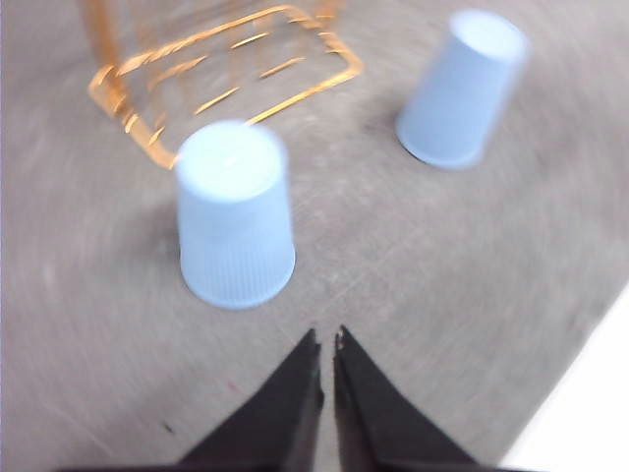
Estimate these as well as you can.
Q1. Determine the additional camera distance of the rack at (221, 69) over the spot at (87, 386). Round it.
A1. 17 cm.

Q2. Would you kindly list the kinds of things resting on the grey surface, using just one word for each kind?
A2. Cups, rack

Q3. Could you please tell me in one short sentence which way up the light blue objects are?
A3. They are standing upside down.

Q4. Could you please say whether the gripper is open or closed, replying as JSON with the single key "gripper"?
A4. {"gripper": "closed"}

